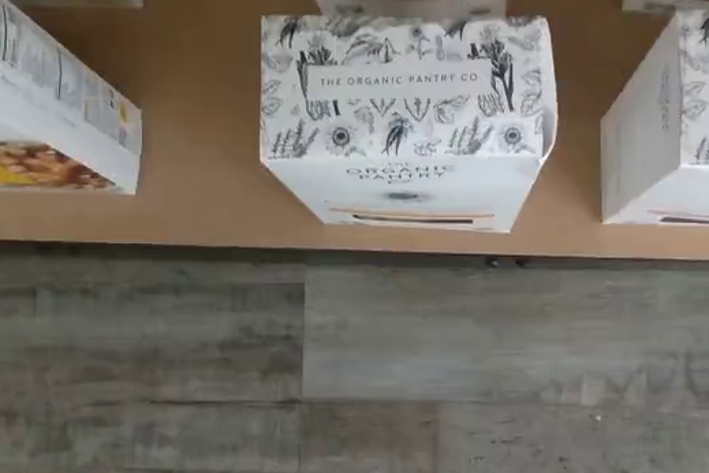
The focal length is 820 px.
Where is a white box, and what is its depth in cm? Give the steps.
Position in the image: (400, 122)
Endpoints: (262, 120), (555, 125)
Apparent size = √((555 − 262)² + (125 − 120)²) = 293 px
Real size ≈ 12.2 cm
Depth = focal length × real size ÷ apparent size = 820 × 12.2 ÷ 293 = 34.1 cm
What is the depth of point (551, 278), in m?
0.58
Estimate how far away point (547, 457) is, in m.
0.56
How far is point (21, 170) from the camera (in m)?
0.47
